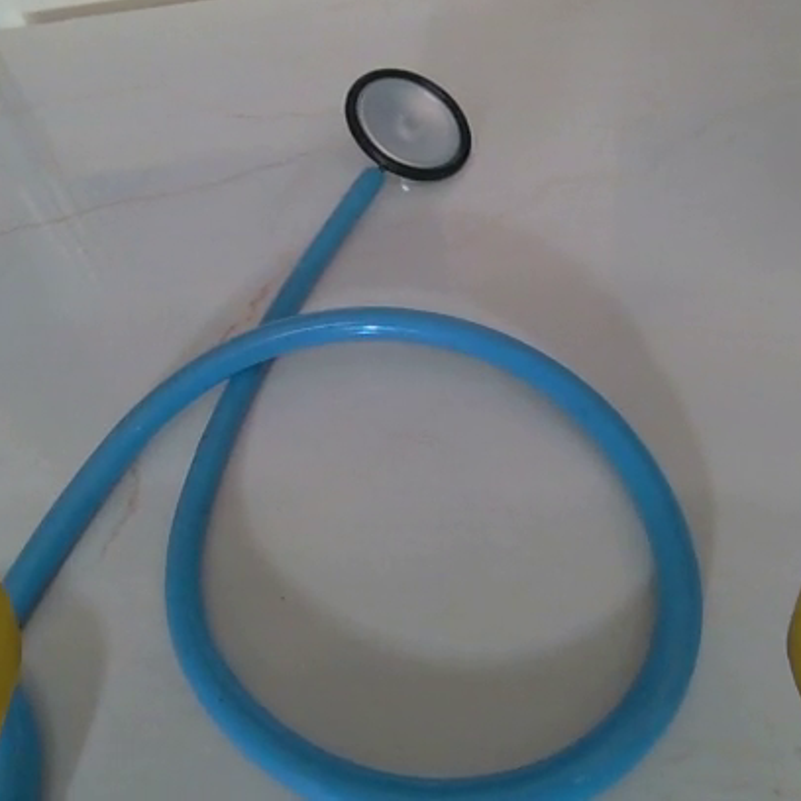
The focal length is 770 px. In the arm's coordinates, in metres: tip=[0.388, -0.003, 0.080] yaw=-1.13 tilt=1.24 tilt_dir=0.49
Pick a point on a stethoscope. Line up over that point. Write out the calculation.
Stethoscope: pixel (407, 324)
Going straight down, the gripper lands at: (453, 775)
Error right in the picture ≈ -0.005 m
Error up in the picture ≈ 0.104 m
Picture right, in the arm's axes = (cos(yaw), sin(yaw)) = (cos(-1.13), sin(-1.13)) = (0.427, -0.904)
Picture up, in the arm's axes = (-sin(yaw), cos(yaw)) = (0.904, 0.427)
Move = error right * picture right + error up * picture up = -0.005 * (0.427, -0.904) + 0.104 * (0.904, 0.427) = (0.092, 0.049) m
New position = tip + move = (0.388, -0.003) + (0.092, 0.049) = (0.480, 0.046) m
Length of the move = sqrt(0.092^2 + 0.049^2) = 0.104 m
Lined up to begin with (within 0.02 m)? 0.104 >= 0.02, so no
